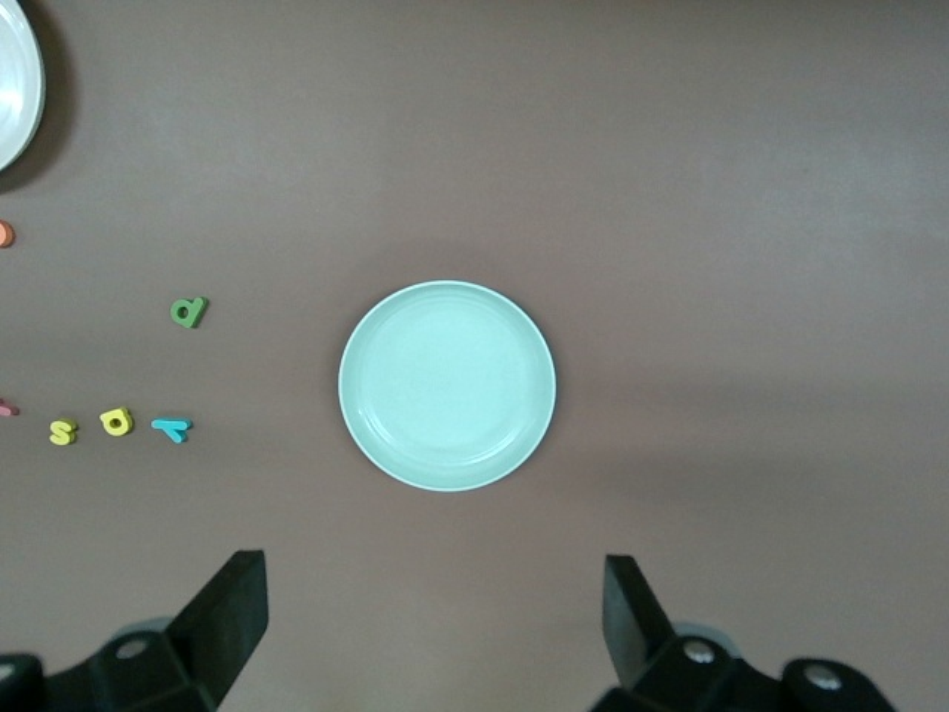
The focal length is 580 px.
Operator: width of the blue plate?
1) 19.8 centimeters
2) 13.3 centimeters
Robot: 1)
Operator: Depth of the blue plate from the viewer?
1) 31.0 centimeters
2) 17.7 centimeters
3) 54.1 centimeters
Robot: 3)
